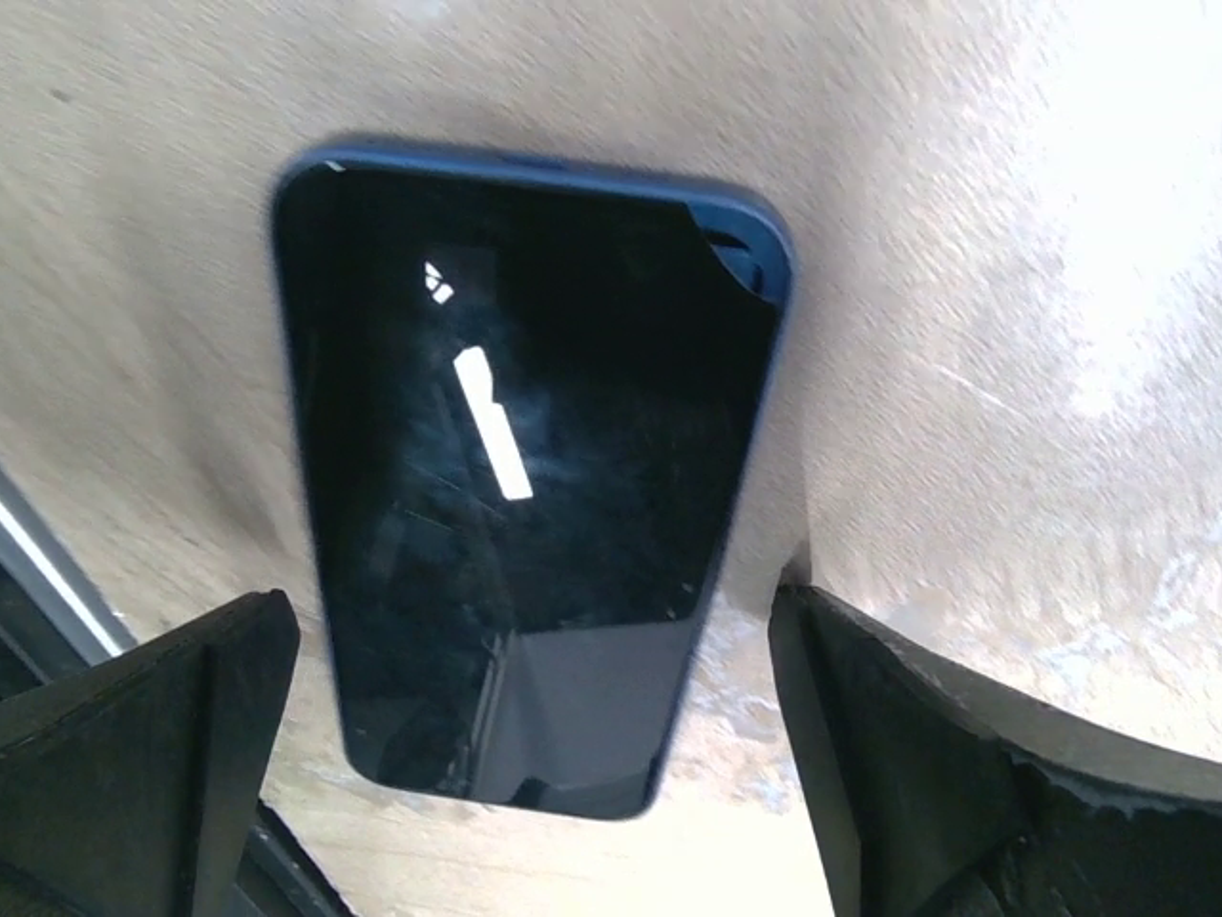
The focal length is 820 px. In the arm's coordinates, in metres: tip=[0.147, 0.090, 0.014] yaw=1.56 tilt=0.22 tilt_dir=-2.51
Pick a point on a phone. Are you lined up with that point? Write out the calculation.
Phone: at (533, 300)
Going straight down, the gripper lands at: (536, 595)
Gap right in the picture ≈ 0.000 m
Gap up in the picture ≈ 0.059 m
Picture right, in the arm's axes = (cos(yaw), sin(yaw)) = (cos(1.56), sin(1.56)) = (0.011, 1.000)
Picture up, in the arm's axes = (-sin(yaw), cos(yaw)) = (-1.000, 0.011)
Move = gap right × picture right + gap up × picture up = 0.000 × (0.011, 1.000) + 0.059 × (-1.000, 0.011) = (-0.059, 0.001) m
New position = tip + move = (0.147, 0.090) + (-0.059, 0.001) = (0.088, 0.091) m
Length of the move = √((-0.059)² + 0.001²) = 0.059 m
Lined up (within 0.02 m)? 0.059 ≥ 0.02, so no
